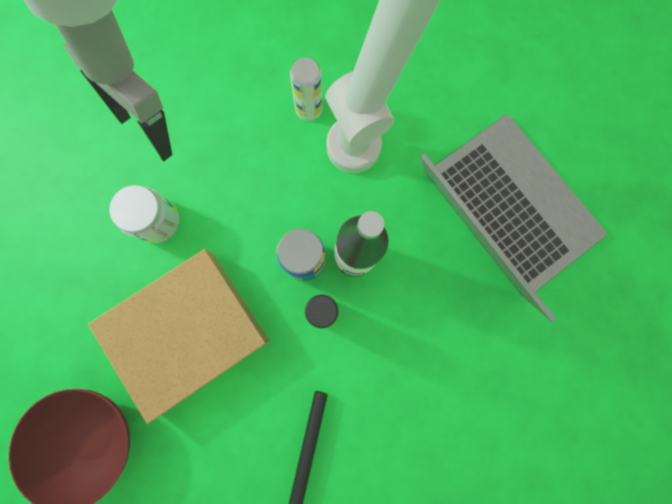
From the viewpoint, the box @ (178,334) is farther than the bottle @ (360,244) by approximately 0.154 m.
Of the can @ (321,311) and the spot at (554,345), the more remote from the camera is the spot at (554,345).
The jar @ (301,254) sits 0.642 m from the camera.
In camera coordinates, the spot at (127,301) has a depth of 0.697 m.
The depth at the spot at (67,80) is 0.814 m.
The estimated depth of the spot at (154,341) from the camera is 0.688 m.
